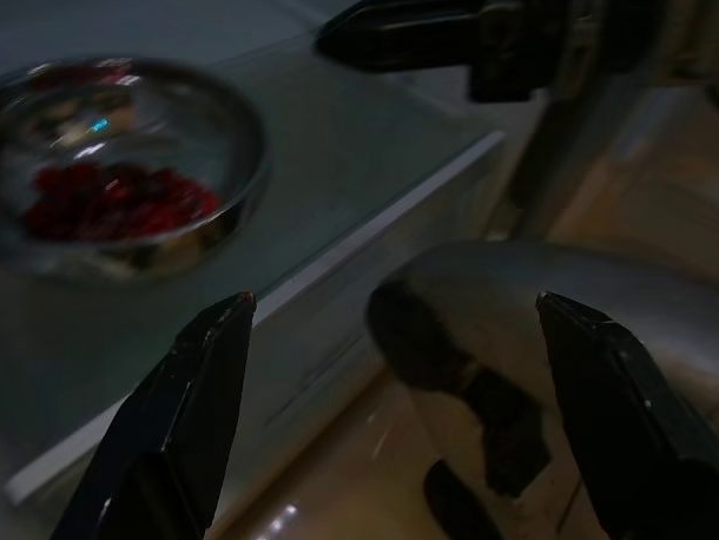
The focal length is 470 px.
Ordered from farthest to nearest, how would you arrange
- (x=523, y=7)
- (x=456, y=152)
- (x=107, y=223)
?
(x=456, y=152) > (x=107, y=223) > (x=523, y=7)

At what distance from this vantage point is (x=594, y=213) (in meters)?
0.464

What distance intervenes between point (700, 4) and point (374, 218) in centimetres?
23.3

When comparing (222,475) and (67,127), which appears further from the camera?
(67,127)

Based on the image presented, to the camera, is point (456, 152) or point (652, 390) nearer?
point (652, 390)

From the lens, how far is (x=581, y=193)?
43.1 centimetres

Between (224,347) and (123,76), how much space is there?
0.909ft

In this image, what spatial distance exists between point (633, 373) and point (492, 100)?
163 millimetres

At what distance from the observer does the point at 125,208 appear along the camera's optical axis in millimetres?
280

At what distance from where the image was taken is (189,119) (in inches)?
12.21

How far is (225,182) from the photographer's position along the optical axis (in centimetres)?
30.3

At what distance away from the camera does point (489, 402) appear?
1.051 feet

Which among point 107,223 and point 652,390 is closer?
point 652,390

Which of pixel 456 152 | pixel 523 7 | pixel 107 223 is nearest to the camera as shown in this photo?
pixel 523 7

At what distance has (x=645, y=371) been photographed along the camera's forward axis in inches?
2.99

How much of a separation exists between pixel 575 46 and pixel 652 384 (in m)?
0.152

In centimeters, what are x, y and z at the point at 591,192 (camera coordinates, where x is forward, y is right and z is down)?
(43.3, 21.6, -7.2)

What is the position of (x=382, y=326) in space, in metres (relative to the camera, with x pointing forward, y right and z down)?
(0.353, 0.017, 0.042)

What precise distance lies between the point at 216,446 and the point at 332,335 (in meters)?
0.336

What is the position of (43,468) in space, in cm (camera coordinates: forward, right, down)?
(21.4, -14.4, 9.0)

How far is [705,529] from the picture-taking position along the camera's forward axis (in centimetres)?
6.4

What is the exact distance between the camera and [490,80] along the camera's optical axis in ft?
0.657

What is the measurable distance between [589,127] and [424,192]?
0.514 feet
